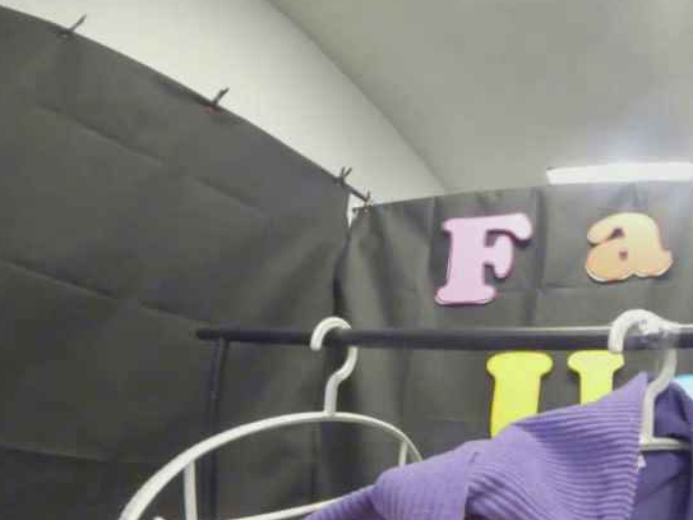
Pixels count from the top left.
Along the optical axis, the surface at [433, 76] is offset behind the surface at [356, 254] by 755 millimeters.
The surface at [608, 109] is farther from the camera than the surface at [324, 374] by 823 millimeters.
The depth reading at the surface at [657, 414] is 182 millimeters.
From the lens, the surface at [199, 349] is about 918 millimeters away.
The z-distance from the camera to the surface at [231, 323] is 1017 millimeters.
